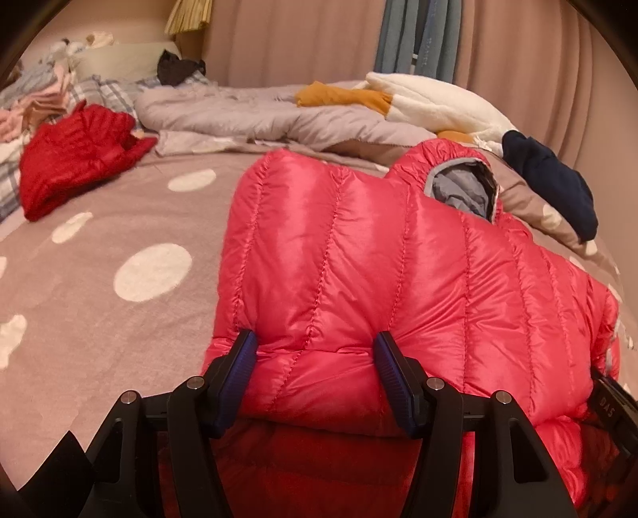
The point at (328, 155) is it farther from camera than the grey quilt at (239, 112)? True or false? false
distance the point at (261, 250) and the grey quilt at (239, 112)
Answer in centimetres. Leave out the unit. 51.4
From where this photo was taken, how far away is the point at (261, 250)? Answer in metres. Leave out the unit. 0.112
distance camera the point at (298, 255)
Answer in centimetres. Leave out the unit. 11.0
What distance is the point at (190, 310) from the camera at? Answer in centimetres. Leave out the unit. 13.5
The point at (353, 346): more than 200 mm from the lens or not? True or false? false
